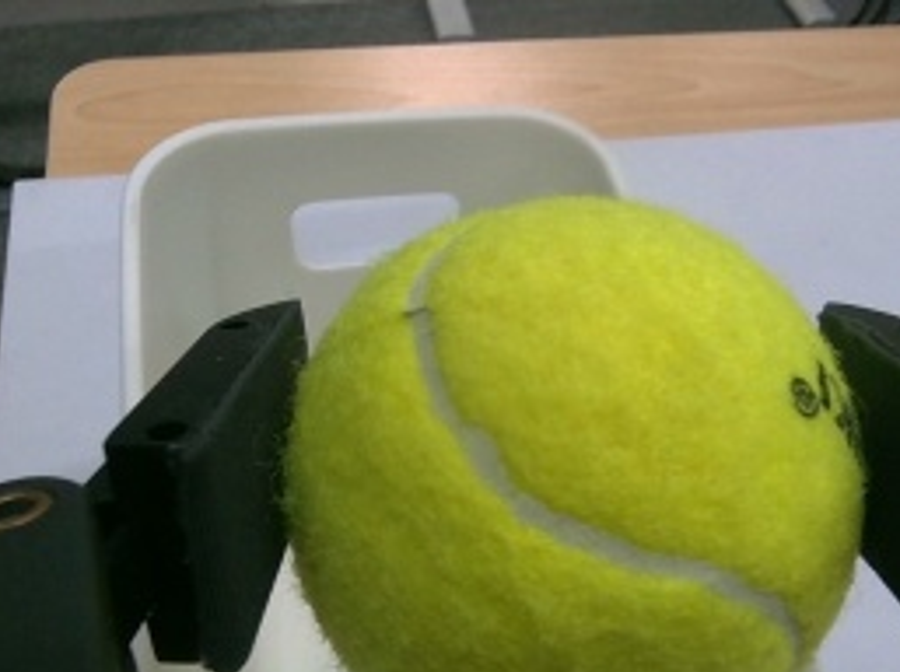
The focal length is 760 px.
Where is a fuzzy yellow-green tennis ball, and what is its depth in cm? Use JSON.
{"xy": [576, 498], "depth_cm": 5.8}
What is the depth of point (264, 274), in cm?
18.7
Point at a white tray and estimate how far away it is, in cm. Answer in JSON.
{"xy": [260, 197], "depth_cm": 17.0}
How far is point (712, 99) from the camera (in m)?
0.371
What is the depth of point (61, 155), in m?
0.305
